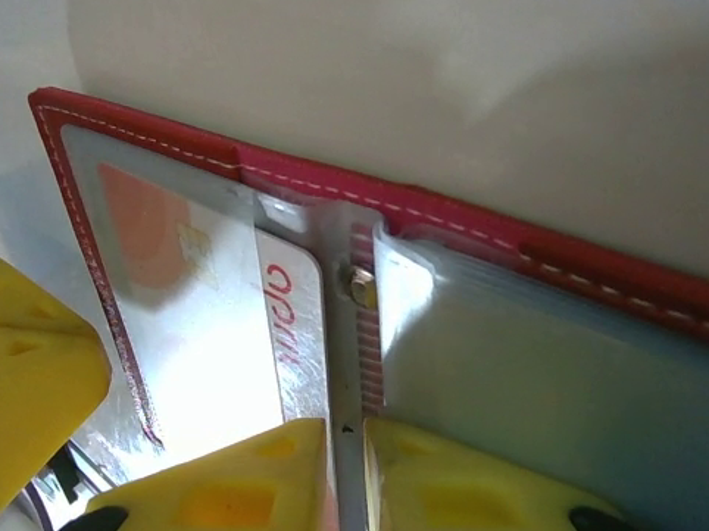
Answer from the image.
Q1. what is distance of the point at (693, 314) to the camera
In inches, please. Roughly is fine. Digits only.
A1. 2

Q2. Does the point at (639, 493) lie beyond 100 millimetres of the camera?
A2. No

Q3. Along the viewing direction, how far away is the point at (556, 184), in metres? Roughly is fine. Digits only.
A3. 0.06

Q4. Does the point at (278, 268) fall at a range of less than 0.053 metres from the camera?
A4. No

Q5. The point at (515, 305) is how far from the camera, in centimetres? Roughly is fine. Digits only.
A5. 6

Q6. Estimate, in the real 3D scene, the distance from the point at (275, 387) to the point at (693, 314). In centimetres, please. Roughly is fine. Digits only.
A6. 7

